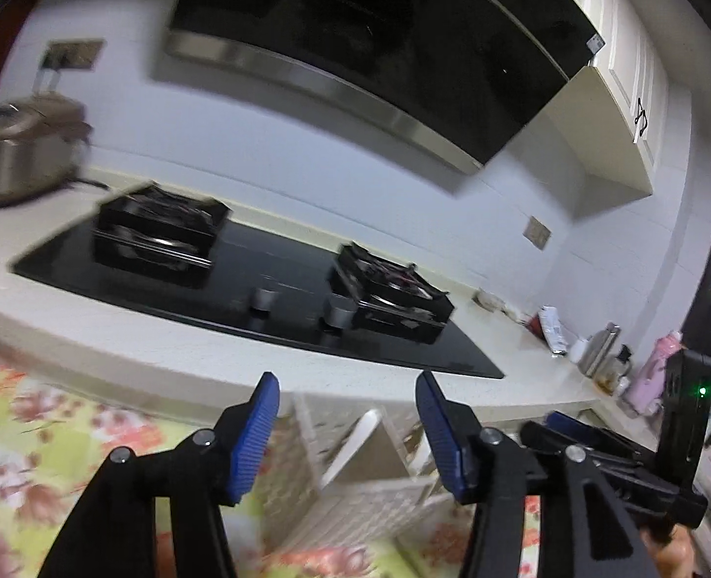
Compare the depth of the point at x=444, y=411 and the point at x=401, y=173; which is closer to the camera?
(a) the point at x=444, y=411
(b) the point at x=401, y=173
(a) the point at x=444, y=411

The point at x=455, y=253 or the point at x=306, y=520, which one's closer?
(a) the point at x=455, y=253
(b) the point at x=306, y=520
(b) the point at x=306, y=520

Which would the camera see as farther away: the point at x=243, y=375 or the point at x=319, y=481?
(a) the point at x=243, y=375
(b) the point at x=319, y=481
(a) the point at x=243, y=375

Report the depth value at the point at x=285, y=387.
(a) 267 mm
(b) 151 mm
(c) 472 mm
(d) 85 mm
(a) 267 mm

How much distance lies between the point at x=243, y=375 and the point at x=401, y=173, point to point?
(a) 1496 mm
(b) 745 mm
(b) 745 mm

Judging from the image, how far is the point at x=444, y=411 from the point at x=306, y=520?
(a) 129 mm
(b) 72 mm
(a) 129 mm

